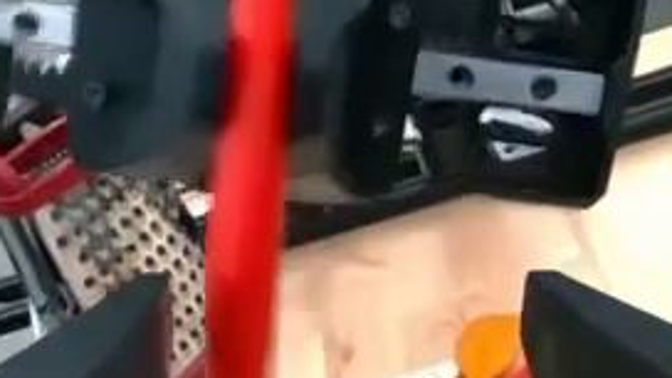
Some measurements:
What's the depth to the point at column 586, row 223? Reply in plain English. It's about 620 mm away.
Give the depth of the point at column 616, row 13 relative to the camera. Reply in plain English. I'd say 199 mm.
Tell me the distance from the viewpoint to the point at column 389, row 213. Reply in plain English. It's about 712 mm away.
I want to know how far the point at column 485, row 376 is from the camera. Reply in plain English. Approximately 515 mm.
